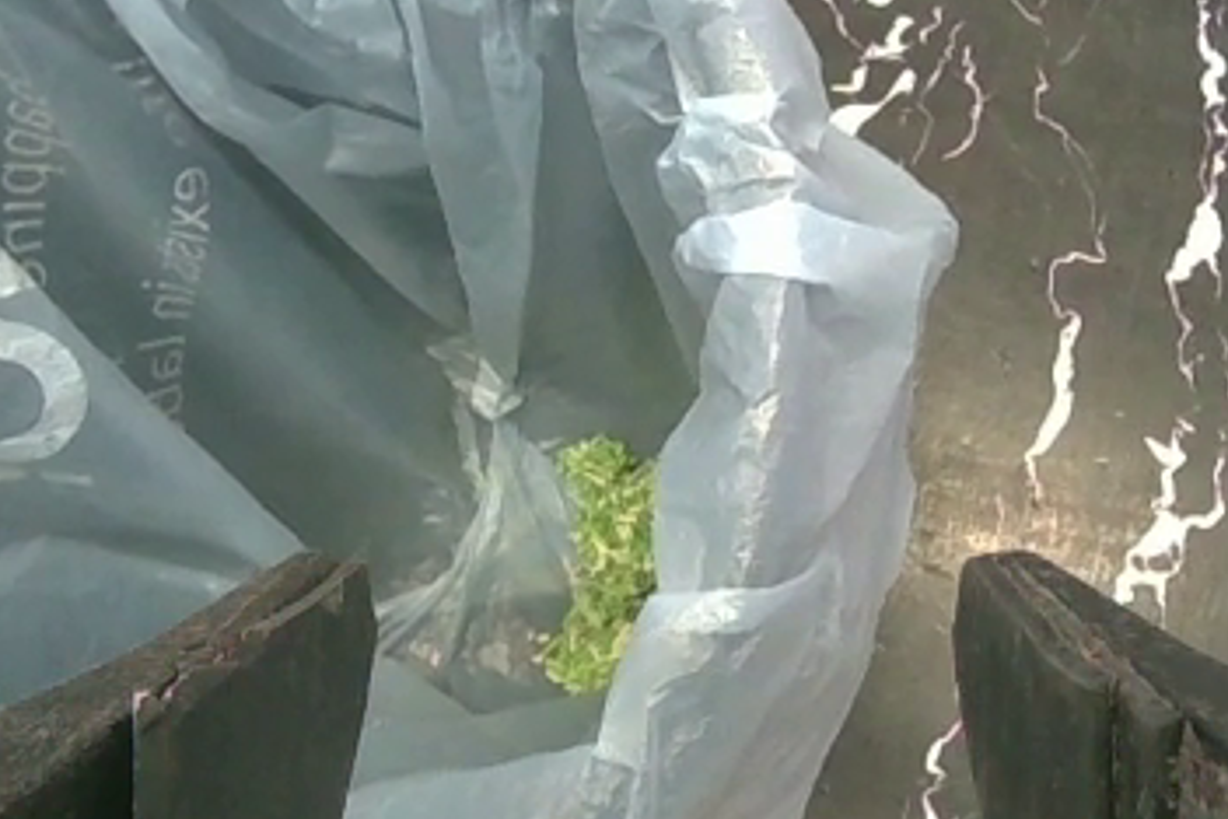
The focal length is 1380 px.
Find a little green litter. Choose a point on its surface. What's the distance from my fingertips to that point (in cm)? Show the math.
Where the fingertips would meet: at (616, 557), depth ≈ 14.9 cm
Little green litter: at (600, 565), depth ≈ 43.0 cm
Forward = object depth - fingertip depth = 43.0 - 14.9 = 28.1 cm
Right of the fingertips ≈ -2.1 cm
Down from the fingertips ≈ 3.4 cm
Distance = sqrt(forward^2 + right^2 + down^2) = sqrt(28.1^2 + (-2.1)^2 + 3.4^2) = 28.4 cm
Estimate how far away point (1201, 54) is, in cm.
45.7
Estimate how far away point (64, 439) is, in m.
0.312
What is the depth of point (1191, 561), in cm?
43.1
